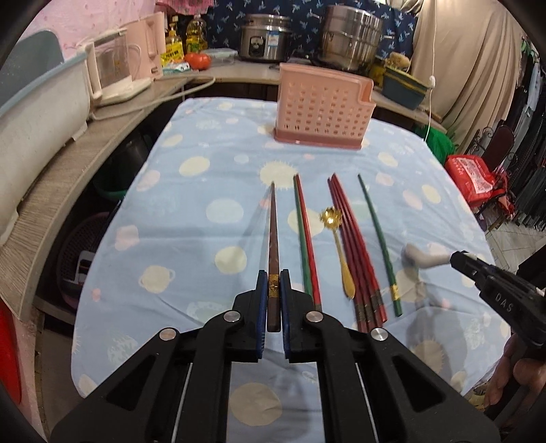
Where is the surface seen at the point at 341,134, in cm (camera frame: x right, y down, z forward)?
(13.4, -17.0, 37.3)

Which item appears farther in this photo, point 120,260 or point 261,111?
point 261,111

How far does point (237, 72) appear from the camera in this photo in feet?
2.08

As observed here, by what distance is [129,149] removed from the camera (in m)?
0.48

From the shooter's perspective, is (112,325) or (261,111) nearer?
(112,325)

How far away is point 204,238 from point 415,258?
0.903 ft

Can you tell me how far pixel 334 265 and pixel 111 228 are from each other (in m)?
0.31

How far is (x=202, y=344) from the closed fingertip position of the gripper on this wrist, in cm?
7.5

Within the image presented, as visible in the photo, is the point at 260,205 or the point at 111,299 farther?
the point at 260,205

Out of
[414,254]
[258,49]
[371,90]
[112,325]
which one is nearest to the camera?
[112,325]

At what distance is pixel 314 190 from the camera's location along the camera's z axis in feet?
1.01

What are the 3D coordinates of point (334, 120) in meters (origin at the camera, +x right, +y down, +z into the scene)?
(0.113, -0.187, 0.345)

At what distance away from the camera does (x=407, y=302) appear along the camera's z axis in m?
0.20

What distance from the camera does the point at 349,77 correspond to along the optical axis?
32.2cm

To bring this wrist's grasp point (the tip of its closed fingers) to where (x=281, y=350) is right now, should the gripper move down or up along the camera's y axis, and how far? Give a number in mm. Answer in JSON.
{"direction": "down", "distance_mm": 87}

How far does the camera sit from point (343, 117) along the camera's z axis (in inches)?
13.44

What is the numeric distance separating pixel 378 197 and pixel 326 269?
0.554 feet

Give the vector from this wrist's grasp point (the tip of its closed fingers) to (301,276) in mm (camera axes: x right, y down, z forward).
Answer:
(31, 26, 90)

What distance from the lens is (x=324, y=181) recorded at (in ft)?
1.05

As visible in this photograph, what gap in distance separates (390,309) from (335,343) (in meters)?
0.19

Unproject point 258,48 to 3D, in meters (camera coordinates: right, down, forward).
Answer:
(-0.065, -0.767, 0.698)

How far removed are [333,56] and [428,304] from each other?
0.95 metres

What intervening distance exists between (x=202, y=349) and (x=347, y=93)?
0.39 meters

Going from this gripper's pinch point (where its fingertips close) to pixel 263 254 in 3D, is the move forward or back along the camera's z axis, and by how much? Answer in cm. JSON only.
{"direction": "forward", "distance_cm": 10.3}

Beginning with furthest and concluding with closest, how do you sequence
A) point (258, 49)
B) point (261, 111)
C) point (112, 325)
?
point (258, 49) → point (261, 111) → point (112, 325)

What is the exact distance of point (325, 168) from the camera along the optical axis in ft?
1.12

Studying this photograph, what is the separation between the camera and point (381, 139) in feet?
1.49
